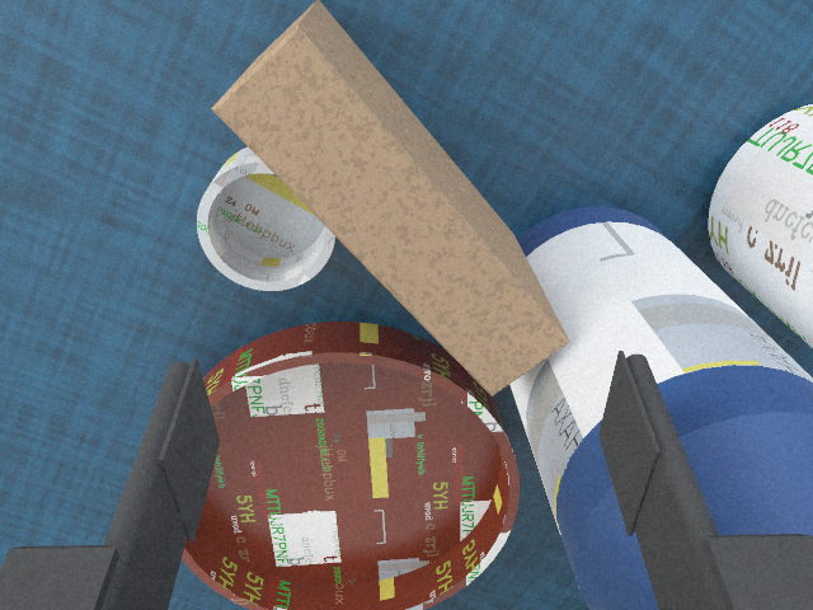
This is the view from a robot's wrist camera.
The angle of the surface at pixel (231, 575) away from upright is 1°.
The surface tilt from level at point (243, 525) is 0°.
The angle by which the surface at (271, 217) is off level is 0°.
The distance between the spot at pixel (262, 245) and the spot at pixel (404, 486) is 0.116 meters.
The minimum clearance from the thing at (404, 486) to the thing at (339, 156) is 0.027 meters.
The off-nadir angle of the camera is 28°.
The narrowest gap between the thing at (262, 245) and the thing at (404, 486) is 0.025 meters.
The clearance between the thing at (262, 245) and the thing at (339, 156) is 0.008 meters.
